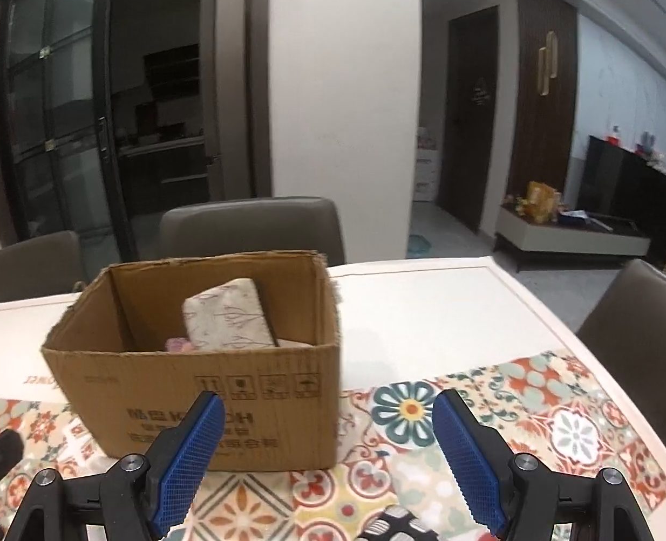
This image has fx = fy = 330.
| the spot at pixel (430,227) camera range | 9.6 feet. |
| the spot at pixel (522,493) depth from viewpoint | 0.2 feet. |
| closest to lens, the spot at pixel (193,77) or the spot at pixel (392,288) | The spot at pixel (392,288). |
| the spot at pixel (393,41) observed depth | 3.6 feet. |
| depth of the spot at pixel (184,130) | 10.2 feet. |
